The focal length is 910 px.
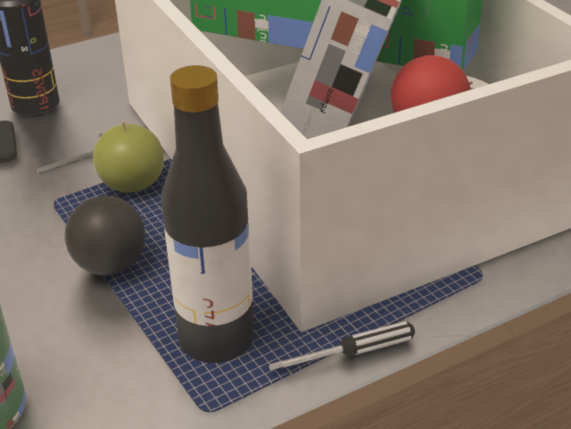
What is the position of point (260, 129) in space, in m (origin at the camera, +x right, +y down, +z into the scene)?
(-0.019, -0.063, 0.670)

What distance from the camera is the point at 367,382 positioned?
26.89 inches

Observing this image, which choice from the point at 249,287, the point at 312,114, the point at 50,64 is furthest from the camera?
the point at 50,64

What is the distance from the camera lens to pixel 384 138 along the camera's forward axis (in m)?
0.647

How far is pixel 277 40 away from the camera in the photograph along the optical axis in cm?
88.0

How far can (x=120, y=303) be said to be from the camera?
0.754 metres

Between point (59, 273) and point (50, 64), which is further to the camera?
point (50, 64)

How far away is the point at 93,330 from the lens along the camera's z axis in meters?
0.730

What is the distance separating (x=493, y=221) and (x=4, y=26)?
0.522 metres

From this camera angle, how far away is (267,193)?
0.697 m

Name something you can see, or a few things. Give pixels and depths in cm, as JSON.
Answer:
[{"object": "ball", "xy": [104, 235], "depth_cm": 73.6}, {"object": "screwdriver", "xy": [359, 343], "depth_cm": 69.2}]

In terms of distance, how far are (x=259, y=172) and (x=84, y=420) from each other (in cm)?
22.3

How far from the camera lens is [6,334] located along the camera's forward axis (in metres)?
0.625

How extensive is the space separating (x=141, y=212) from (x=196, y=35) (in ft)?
0.598

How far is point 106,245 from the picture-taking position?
0.737 metres

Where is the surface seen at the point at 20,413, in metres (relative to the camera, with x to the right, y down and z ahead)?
(-0.191, 0.143, 0.656)

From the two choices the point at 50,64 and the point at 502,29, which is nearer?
the point at 502,29

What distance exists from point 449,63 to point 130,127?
30.6 centimetres
